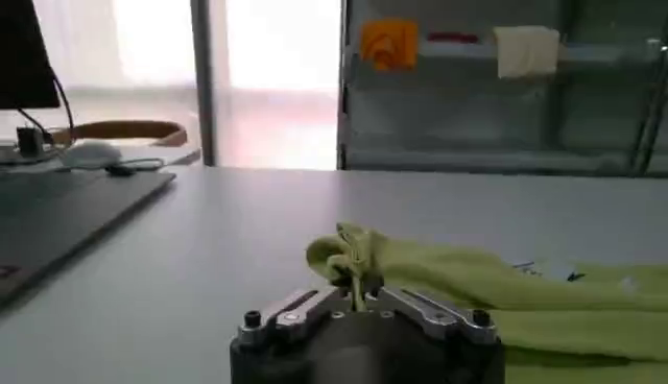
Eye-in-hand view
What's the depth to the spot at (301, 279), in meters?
0.289 meters

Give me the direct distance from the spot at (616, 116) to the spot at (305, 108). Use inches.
52.8 inches

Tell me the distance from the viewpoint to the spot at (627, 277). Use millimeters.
296 millimeters

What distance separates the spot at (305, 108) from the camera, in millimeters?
1721 millimeters

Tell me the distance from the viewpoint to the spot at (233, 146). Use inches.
71.3 inches

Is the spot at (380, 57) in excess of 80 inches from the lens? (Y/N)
N

